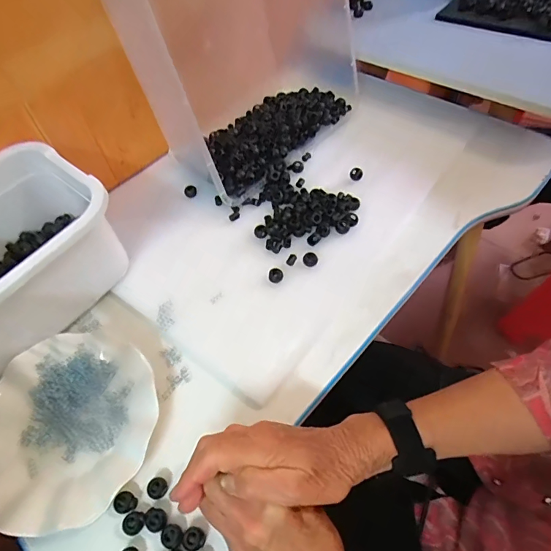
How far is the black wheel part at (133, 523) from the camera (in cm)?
35.6
